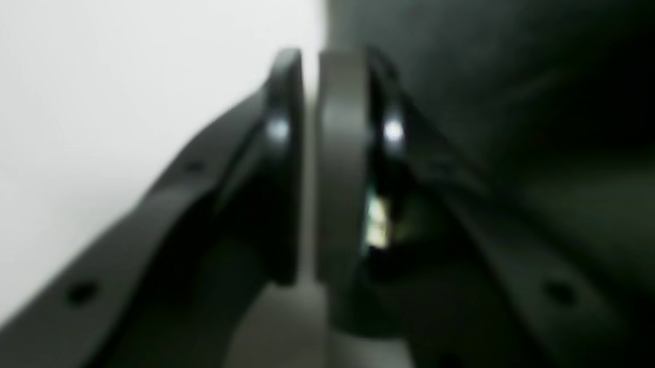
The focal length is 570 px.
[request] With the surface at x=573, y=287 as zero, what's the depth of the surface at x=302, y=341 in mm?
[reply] The gap is 114 mm.
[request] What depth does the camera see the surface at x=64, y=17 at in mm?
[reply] 131 mm.
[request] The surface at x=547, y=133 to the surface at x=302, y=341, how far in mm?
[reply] About 95 mm.
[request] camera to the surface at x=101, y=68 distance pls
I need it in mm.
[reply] Estimated at 137 mm.
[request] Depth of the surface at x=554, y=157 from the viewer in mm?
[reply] It's roughly 145 mm from the lens.
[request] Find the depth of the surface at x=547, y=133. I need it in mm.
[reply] Approximately 142 mm.
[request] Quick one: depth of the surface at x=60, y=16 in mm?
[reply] The surface at x=60, y=16 sits about 131 mm away.
